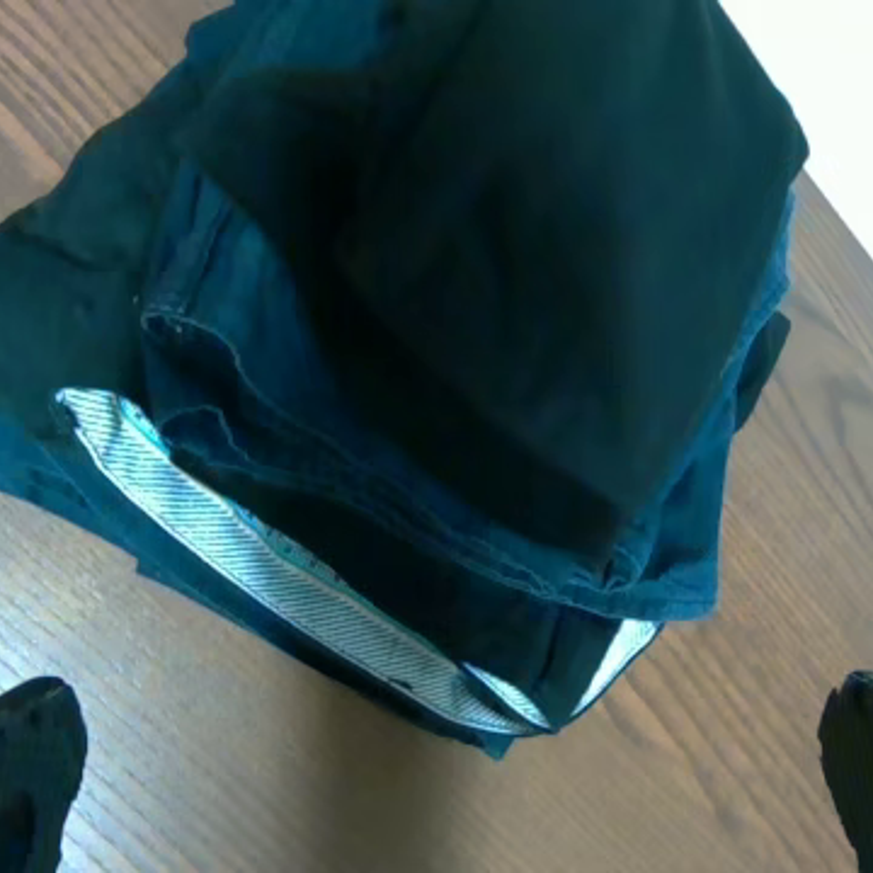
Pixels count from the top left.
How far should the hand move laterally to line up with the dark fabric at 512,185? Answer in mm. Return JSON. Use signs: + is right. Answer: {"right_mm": 17}
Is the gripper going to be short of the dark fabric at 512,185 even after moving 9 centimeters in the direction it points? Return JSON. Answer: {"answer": true}
